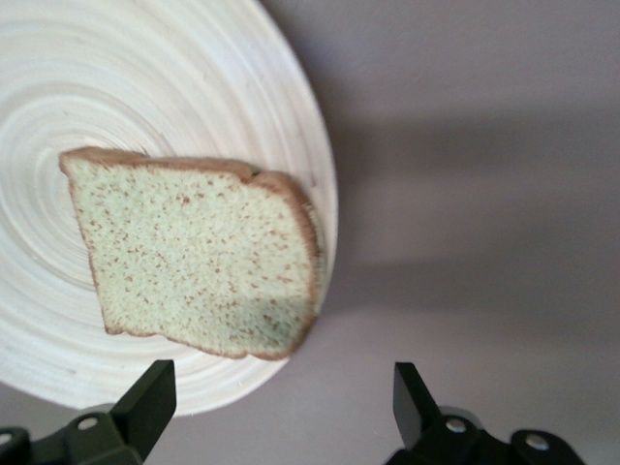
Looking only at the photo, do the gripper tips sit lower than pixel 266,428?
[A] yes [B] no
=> [B] no
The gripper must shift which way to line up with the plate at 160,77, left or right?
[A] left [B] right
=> [A] left
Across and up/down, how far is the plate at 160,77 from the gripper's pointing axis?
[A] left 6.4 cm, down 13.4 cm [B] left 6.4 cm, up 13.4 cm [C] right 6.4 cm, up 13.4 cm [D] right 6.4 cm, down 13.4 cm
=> [B] left 6.4 cm, up 13.4 cm
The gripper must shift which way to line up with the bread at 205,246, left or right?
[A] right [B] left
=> [B] left
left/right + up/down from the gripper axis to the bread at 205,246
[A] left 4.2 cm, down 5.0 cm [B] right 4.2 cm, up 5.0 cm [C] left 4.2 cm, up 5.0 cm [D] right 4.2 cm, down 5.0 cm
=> [C] left 4.2 cm, up 5.0 cm
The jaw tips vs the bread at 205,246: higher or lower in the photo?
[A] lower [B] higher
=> [A] lower
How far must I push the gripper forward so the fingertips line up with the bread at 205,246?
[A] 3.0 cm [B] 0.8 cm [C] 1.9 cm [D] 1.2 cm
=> [A] 3.0 cm
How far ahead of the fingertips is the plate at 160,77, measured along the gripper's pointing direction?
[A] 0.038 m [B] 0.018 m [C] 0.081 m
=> [A] 0.038 m
